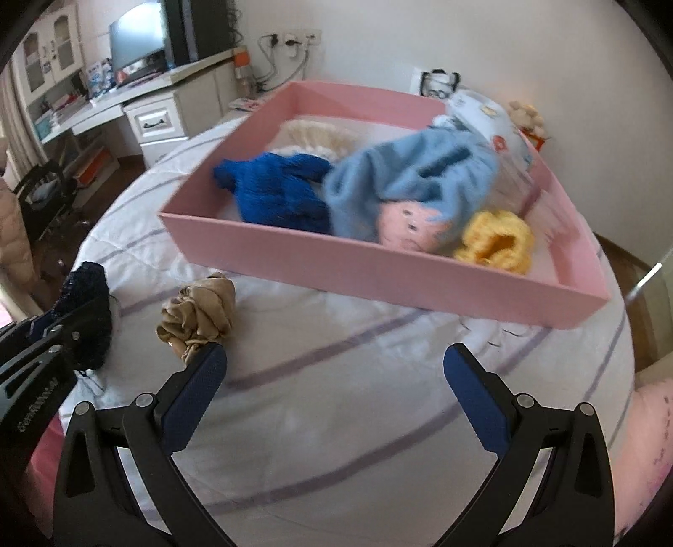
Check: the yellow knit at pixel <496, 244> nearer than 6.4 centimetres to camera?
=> no
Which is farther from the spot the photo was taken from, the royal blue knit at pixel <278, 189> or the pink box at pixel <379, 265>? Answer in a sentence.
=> The royal blue knit lies farther out.
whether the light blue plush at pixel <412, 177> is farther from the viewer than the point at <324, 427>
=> yes
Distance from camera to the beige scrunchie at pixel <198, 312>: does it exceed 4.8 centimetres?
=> yes
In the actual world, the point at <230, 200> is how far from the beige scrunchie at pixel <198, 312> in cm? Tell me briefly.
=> Estimated: 10.1 centimetres.
